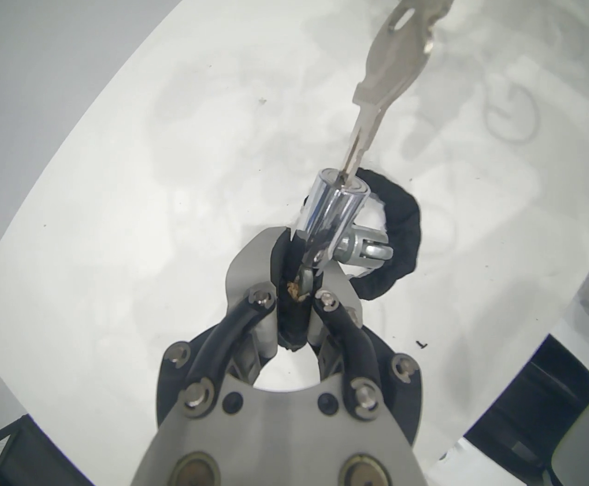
pixel (x=256, y=286) vs pixel (x=177, y=151) closest:
pixel (x=256, y=286)
camera-nearest of pixel (x=332, y=106) and pixel (x=49, y=124):
pixel (x=332, y=106)
deeper of pixel (x=318, y=301) and pixel (x=250, y=6):
pixel (x=250, y=6)
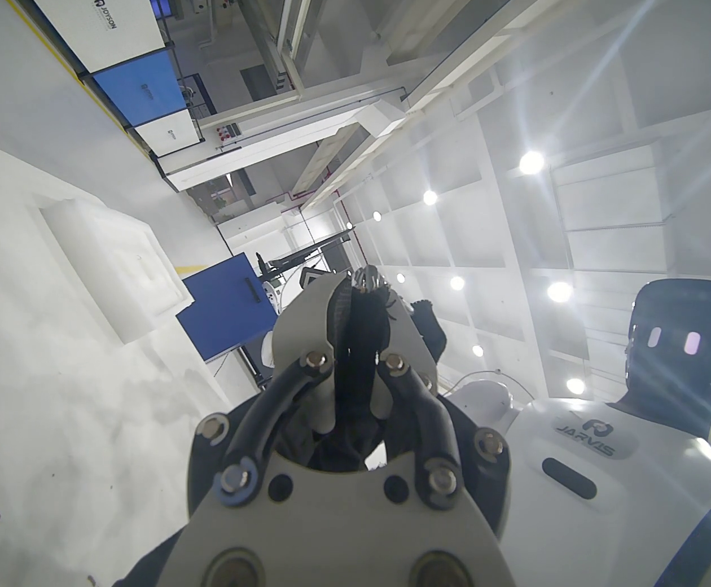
the tray @ (x=109, y=261) vs pixel (x=267, y=53) closest:
the tray @ (x=109, y=261)
camera-nearest of pixel (x=595, y=114) and pixel (x=399, y=12):
pixel (x=595, y=114)
deeper of pixel (x=572, y=110) and pixel (x=336, y=205):
pixel (x=336, y=205)
